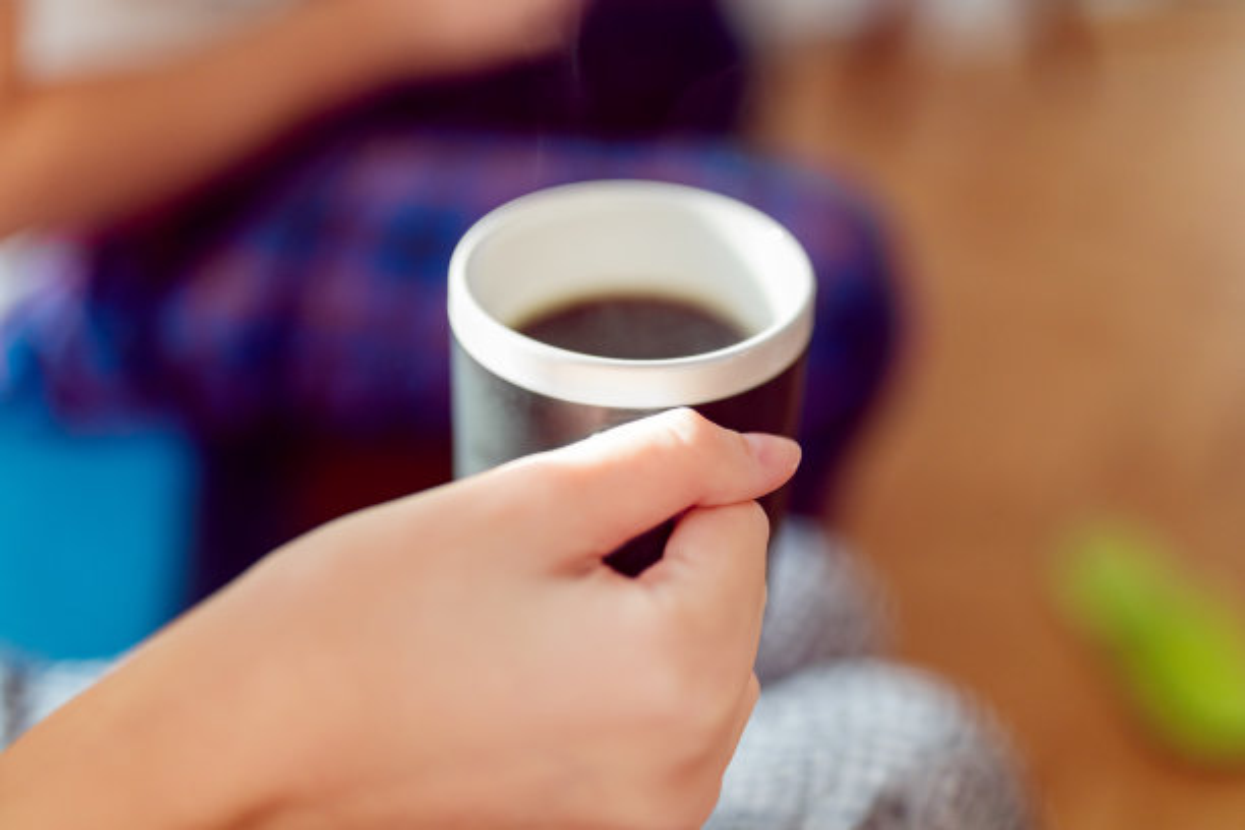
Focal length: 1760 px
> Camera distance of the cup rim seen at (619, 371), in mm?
Maybe 388 millimetres.
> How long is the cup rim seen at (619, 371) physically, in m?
Maybe 0.081 metres.
